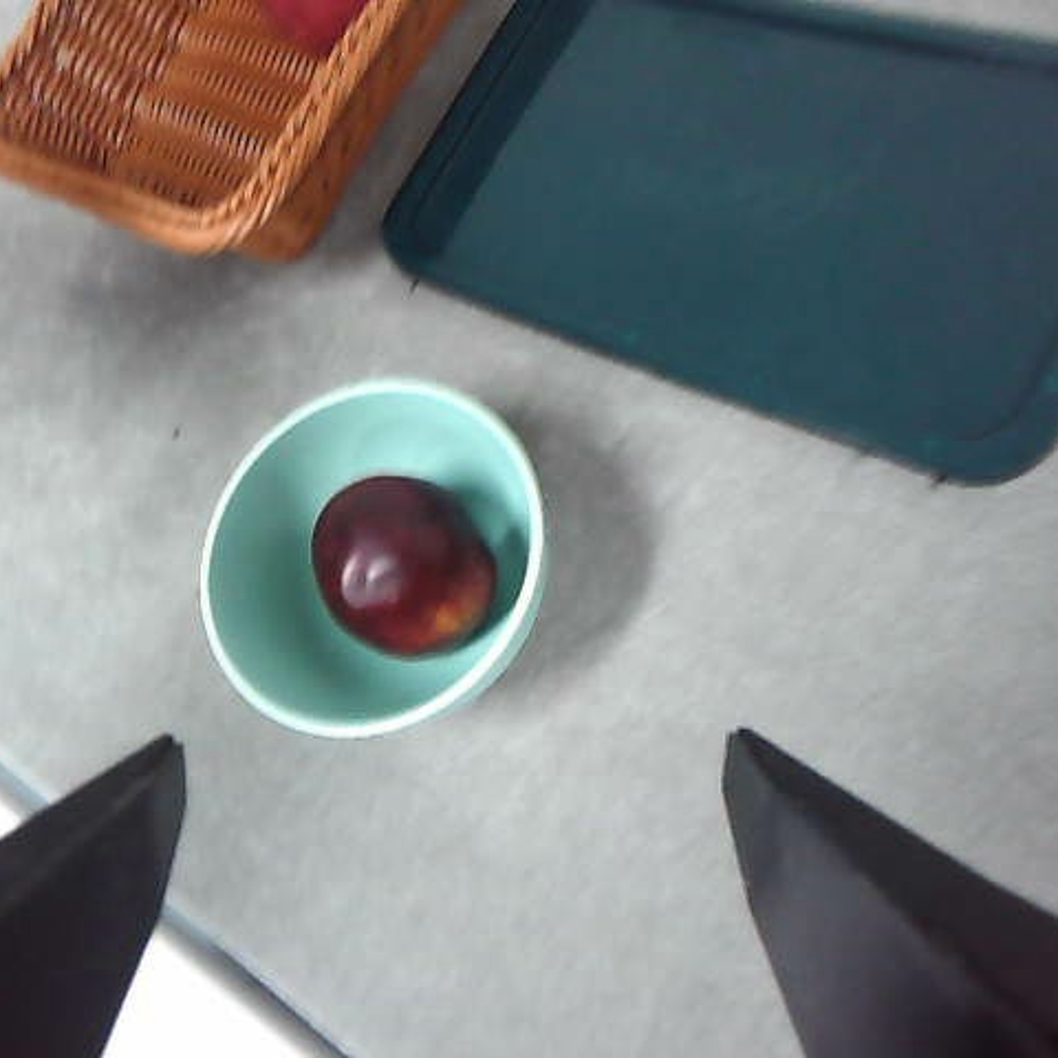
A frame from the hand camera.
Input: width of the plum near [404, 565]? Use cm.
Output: Approx. 5 cm
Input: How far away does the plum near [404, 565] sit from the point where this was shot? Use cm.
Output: Approx. 31 cm
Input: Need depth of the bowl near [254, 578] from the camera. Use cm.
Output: Approx. 36 cm
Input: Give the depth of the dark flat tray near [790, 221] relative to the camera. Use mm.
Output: Approx. 361 mm
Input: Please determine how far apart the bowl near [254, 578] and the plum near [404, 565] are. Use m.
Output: Approx. 0.07 m
